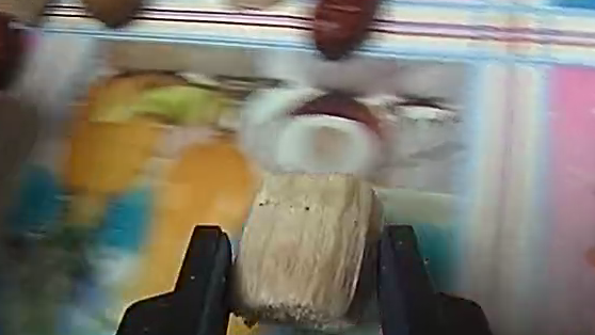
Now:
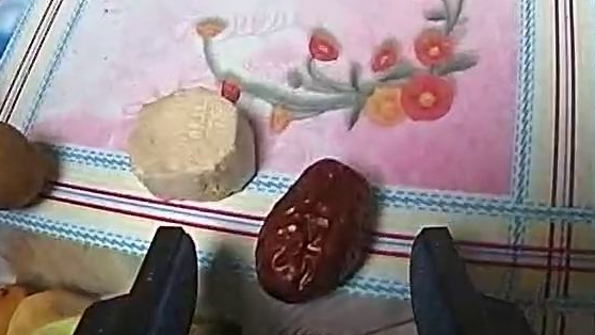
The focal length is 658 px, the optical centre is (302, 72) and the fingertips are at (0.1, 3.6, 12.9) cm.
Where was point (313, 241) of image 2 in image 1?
[348, 6]
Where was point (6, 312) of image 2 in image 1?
[110, 92]
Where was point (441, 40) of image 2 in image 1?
out of view
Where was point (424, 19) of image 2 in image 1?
out of view
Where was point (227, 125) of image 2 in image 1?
out of view
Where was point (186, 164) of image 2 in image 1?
out of view
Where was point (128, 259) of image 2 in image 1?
[204, 49]
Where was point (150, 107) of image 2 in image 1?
out of view
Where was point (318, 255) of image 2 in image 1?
[351, 15]
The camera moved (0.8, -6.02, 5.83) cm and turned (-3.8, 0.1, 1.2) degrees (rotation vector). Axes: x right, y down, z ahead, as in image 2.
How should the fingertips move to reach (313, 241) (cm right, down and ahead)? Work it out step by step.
In image 1: (348, 6)
Lens distortion: small
Corrected for the turn = (348, 6) rotated by (3.8, -0.1, -1.2) degrees = (345, -39)
Disparity in y = -39 - 241 = -280 px
Pixels from centre = -39 - 72 = -111 px
Depth = (focal length · move down - pixels from centre · move ahead) / disparity = (658 · (-6.02) - (-111) · 5.83) / (-280) = (-3961.16 - (-647.13)) / (-280) = -3314.03 / (-280) = 11.8 cm
Right of the camera = (x - centre x) · depth / focal length = (313 - 302) · 11.8 / 658 = 0.2 cm
Down from the camera = (y - centre y) · depth / focal length = (241 - 72) · 11.8 / 658 = 3.0 cm
Offset = (right, down, depth) - fingertips = (0.2, 3.0, 11.8) - (0.1, 3.6, 12.9) = (0.1, -0.6, -1.1) cm
Between the fingers? yes
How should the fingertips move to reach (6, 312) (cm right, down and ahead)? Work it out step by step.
In image 1: (110, 92)
Lens distortion: too large to triangulate
Depth by eye ≈ 13.4 cm
Right of the camera ≈ -6.8 cm
Down from the camera ≈ 5.5 cm
Offset = (right, down, depth) - fingertips = (-6.8, 5.5, 13.4) - (0.1, 3.6, 12.9) = (-6.9, 1.9, 0.5) cm
Between the fingers? no
